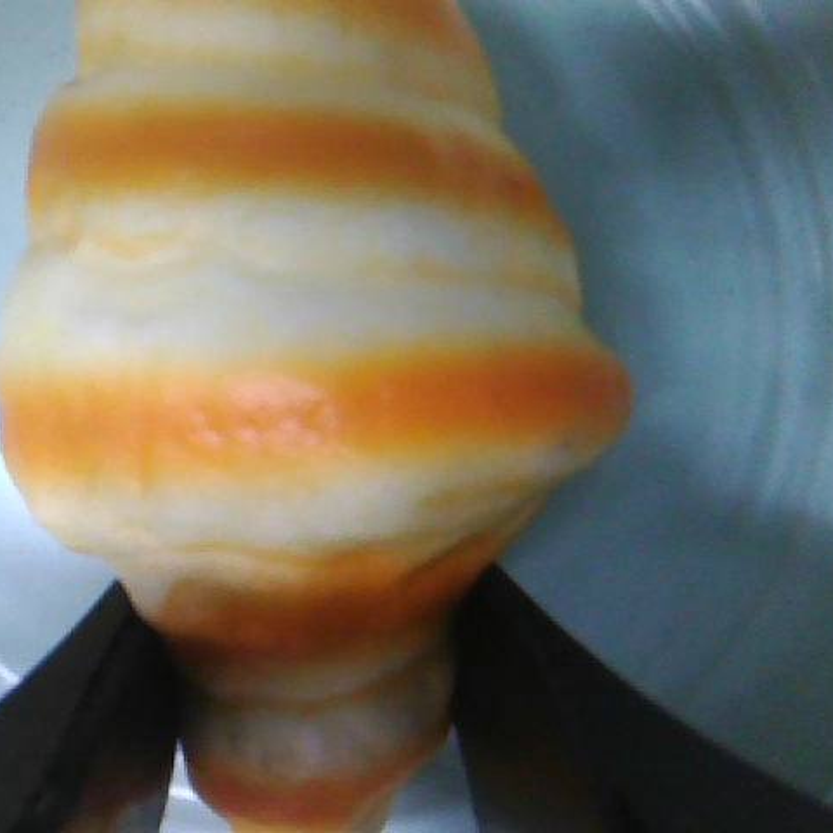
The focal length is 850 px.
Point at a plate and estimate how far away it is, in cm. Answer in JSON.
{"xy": [684, 131], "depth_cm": 12.5}
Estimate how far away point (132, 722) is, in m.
0.09
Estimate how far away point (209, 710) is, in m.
0.10
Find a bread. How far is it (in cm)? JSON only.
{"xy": [299, 365], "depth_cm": 7.6}
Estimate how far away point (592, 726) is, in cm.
7.4
